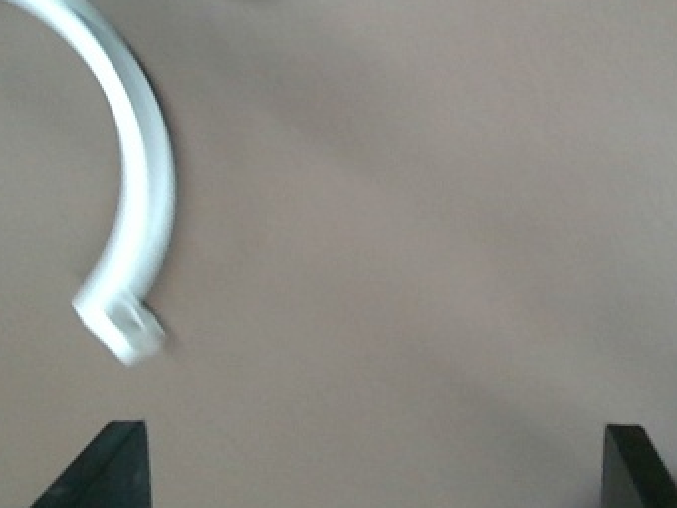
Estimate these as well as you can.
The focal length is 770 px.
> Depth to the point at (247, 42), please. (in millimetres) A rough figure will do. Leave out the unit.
295
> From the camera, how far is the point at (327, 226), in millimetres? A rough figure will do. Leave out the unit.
309
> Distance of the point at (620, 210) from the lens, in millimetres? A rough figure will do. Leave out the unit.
287
